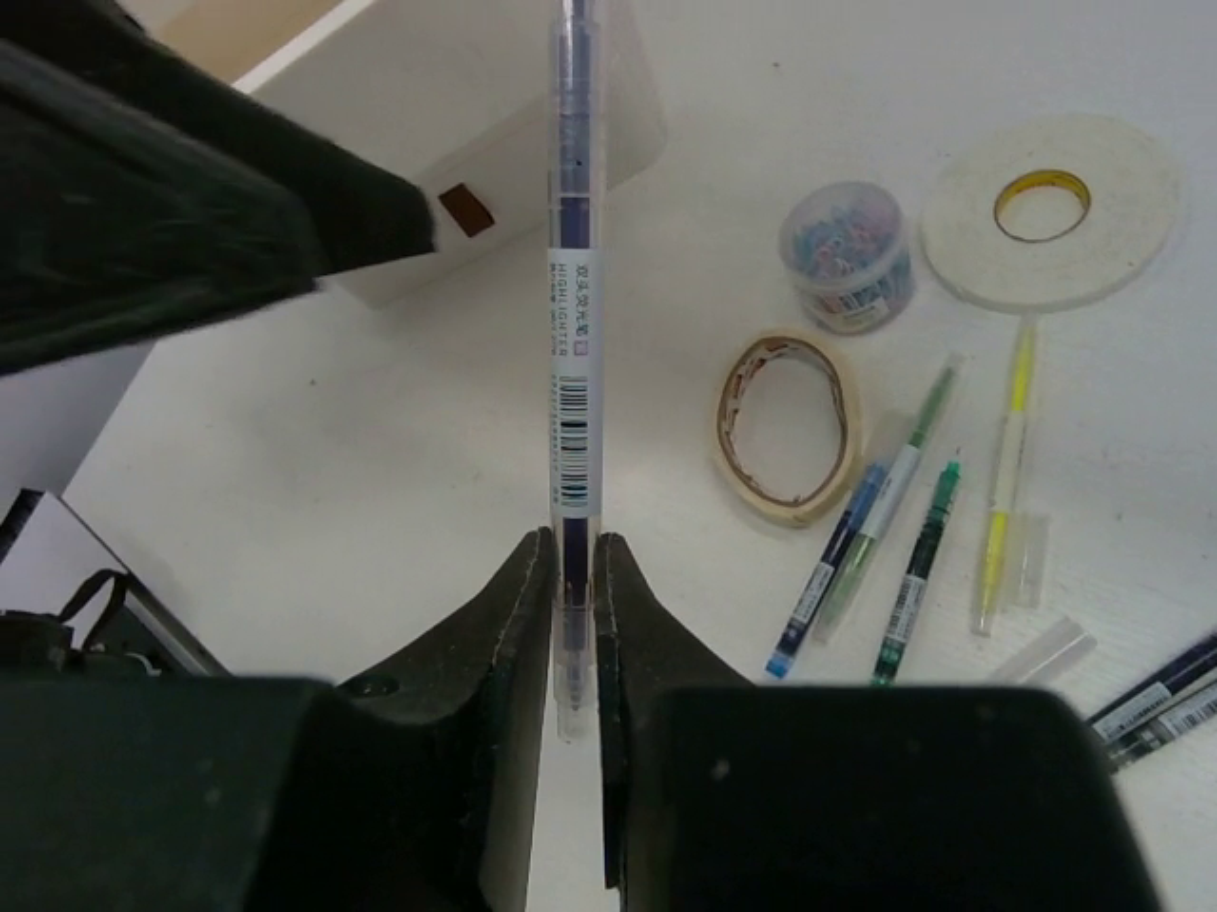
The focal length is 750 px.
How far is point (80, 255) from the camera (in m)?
0.09
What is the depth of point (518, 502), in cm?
45.8
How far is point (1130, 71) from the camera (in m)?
0.38
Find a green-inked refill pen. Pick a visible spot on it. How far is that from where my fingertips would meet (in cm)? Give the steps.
Where the fingertips would meet: at (577, 550), depth: about 14.9 cm
Green-inked refill pen: at (906, 464), depth: about 35.4 cm
Forward = object depth - fingertip depth = 35.4 - 14.9 = 20.5 cm
Right of the fingertips: about 14.8 cm
Down from the fingertips: about -1.8 cm
Distance = sqrt(forward^2 + right^2 + down^2) = sqrt(20.5^2 + 14.8^2 + (-1.8)^2) = 25.3 cm
